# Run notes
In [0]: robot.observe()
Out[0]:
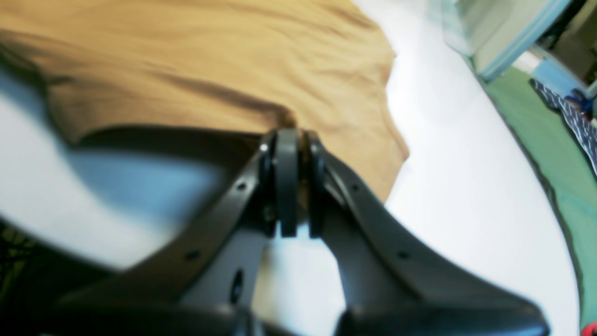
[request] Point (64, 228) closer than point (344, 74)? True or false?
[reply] True.
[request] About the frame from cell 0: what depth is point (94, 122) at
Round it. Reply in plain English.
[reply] It's 12 cm away.
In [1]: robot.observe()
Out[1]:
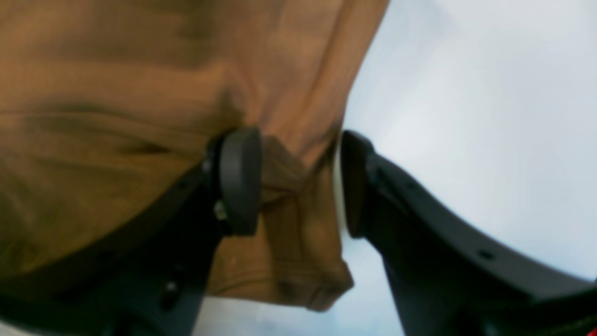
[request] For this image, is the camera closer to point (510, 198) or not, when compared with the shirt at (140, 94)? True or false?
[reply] False.
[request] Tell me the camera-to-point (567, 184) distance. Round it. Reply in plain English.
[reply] Estimated at 16 cm.
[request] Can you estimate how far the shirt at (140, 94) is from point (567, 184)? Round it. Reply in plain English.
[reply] roughly 25 cm
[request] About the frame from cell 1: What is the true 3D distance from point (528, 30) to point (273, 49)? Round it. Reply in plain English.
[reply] It's about 14 cm.
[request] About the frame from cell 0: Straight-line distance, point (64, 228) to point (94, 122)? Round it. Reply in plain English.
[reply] Best guess: 5 cm.
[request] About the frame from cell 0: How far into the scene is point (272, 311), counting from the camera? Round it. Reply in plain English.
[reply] 12 cm, roughly.
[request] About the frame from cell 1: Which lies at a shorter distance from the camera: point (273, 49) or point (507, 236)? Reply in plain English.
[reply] Point (273, 49) is closest.
